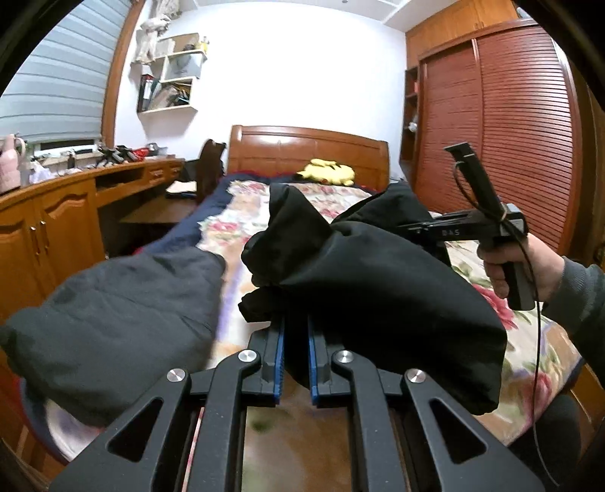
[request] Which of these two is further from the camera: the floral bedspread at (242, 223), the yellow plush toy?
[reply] the yellow plush toy
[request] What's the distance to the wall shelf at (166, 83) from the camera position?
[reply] 133 centimetres
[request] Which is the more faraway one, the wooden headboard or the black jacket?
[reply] the wooden headboard
